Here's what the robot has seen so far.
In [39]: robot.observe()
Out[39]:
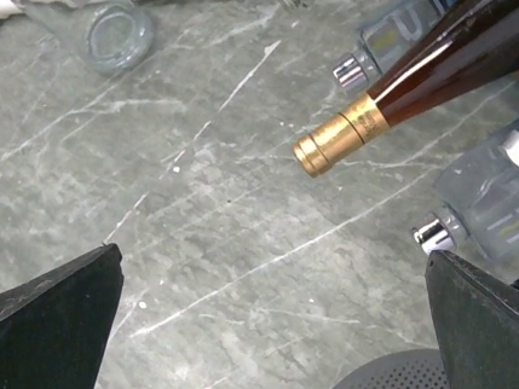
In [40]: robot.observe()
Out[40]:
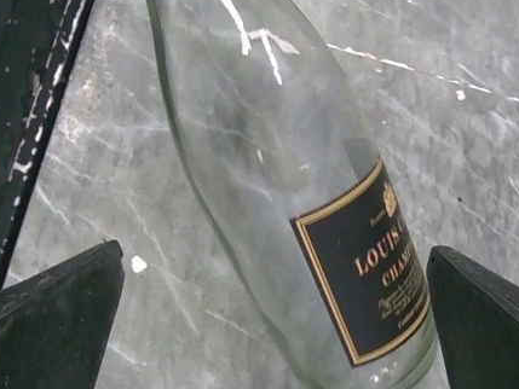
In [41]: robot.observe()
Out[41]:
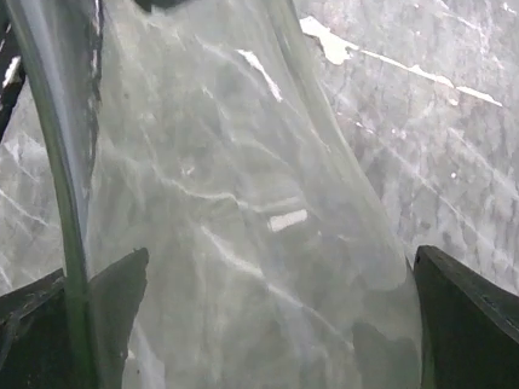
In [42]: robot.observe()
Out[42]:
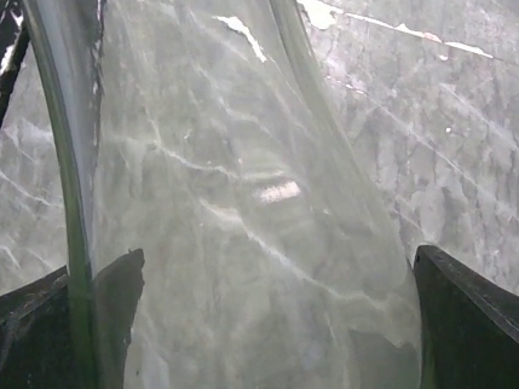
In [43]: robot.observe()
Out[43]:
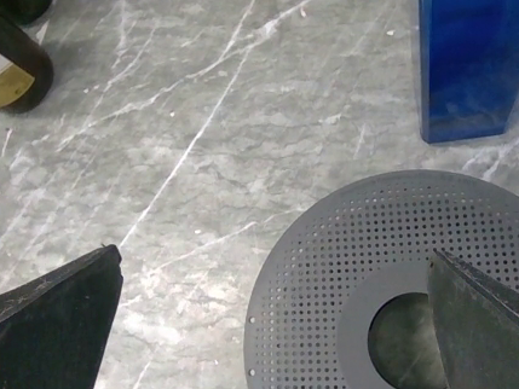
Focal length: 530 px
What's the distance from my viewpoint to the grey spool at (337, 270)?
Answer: 307 millimeters
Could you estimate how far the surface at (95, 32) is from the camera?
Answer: 503 millimeters
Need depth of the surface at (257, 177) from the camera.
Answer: 411 millimeters
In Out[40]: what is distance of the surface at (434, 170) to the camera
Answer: 350 millimeters
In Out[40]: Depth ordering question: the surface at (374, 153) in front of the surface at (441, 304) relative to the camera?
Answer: no
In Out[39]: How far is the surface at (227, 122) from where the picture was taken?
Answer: 556 millimeters
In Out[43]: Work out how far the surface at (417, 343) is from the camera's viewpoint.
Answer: 292 millimeters
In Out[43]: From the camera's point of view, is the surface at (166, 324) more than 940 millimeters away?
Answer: no
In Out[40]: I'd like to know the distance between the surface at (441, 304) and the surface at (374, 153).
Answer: 92 millimeters
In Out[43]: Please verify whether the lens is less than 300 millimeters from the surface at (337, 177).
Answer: no
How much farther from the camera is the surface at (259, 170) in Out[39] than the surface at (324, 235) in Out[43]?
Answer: 210 millimeters
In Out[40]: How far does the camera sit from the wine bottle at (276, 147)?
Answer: 203 millimeters
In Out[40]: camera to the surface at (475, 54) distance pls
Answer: 365 millimeters
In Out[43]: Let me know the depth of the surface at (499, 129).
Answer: 348 millimeters
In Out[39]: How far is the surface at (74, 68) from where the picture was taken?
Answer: 659 millimeters
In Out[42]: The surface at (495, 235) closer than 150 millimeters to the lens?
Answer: no
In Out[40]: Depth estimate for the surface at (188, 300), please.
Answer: 325 millimeters
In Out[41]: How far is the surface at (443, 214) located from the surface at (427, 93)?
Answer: 60 millimeters
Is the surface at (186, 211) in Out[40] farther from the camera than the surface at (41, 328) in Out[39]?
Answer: yes
